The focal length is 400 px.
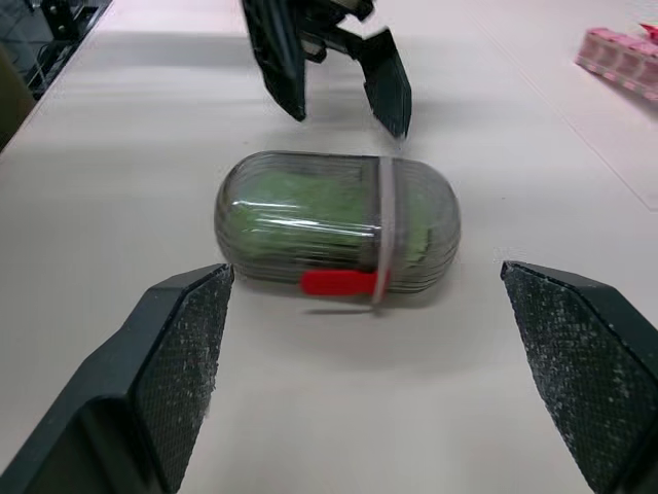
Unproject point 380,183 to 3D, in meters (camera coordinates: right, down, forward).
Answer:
(0.021, -0.028, 0.173)

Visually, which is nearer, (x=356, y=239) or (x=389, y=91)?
(x=356, y=239)

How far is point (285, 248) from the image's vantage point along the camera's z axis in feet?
0.521

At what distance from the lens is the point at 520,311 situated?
95 mm

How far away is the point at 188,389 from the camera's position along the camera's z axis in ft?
0.241

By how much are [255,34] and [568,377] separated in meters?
0.206

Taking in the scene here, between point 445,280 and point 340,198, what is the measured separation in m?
0.056

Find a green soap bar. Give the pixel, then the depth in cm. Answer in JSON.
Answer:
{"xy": [298, 221], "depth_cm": 15.8}

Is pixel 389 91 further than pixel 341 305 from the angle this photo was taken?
Yes

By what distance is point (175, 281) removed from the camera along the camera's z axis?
82mm

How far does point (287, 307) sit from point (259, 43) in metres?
0.140

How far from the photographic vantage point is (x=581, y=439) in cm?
7.2

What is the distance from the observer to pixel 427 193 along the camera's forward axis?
17.3 centimetres

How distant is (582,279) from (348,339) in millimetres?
87

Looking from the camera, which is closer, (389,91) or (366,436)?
(366,436)

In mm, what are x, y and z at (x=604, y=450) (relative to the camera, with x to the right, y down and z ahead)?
(45, 34, 66)

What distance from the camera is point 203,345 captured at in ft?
0.265

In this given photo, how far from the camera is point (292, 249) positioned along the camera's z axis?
0.520ft

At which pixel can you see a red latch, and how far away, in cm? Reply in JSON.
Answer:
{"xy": [337, 281], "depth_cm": 16.1}
